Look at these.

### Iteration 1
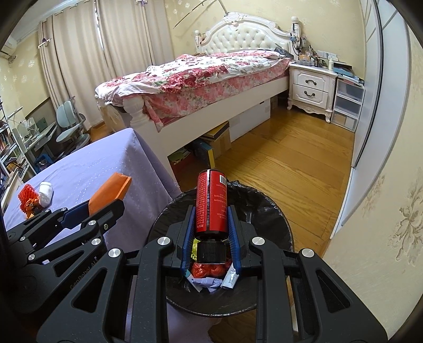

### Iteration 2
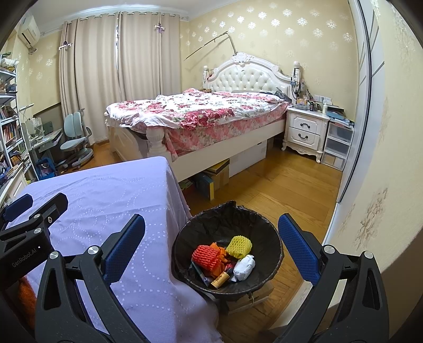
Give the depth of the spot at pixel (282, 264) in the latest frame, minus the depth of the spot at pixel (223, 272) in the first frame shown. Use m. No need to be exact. 0.43 metres
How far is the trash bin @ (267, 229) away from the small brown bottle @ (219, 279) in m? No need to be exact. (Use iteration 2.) 0.19 metres
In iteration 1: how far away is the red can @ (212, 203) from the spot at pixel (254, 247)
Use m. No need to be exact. 0.05 metres
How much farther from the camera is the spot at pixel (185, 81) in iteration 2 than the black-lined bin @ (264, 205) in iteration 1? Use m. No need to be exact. 2.93 metres
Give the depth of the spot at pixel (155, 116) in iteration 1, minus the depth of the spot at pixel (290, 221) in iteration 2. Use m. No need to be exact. 0.56 metres
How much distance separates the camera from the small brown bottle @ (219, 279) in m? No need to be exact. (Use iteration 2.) 0.34 metres
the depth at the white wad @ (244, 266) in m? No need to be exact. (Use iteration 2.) 0.36 metres
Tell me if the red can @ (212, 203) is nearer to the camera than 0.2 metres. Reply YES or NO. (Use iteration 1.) YES
